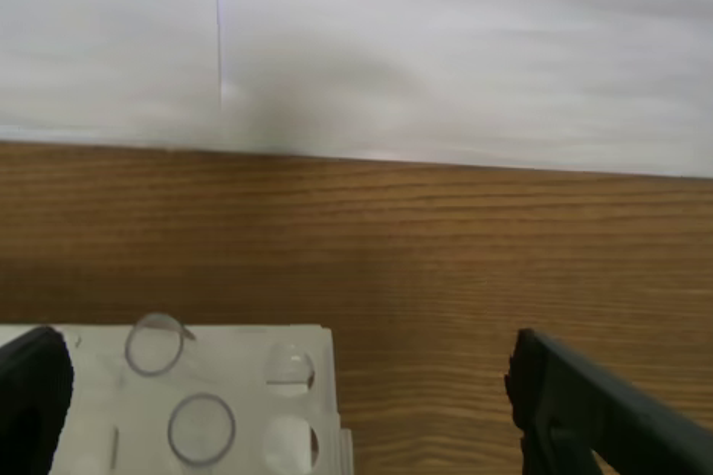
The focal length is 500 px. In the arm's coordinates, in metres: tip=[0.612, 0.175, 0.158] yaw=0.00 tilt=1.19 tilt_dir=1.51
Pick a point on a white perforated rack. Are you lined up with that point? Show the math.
White perforated rack: at (292, 440)
Where the gripper would land if it went straight down: (272, 426)
Gap right in the image: about 0.007 m
Gap up in the image: about -0.003 m
Image right, in the arm's axes = (cos(yaw), sin(yaw)) = (cos(0.00), sin(0.00)) = (1.000, 0.000)
Image up, in the arm's axes = (-sin(yaw), cos(yaw)) = (0.000, 1.000)
Move = gap right * image right + gap up * image up = 0.007 * (1.000, 0.000) + (-0.003) * (0.000, 1.000) = (0.007, -0.003) m
New position = tip + move = (0.612, 0.175) + (0.007, -0.003) = (0.619, 0.172) m
Length of the move = sqrt(0.007^2 + (-0.003)^2) = 0.008 m
Lined up (within 0.02 m)? 0.008 < 0.02, so yes
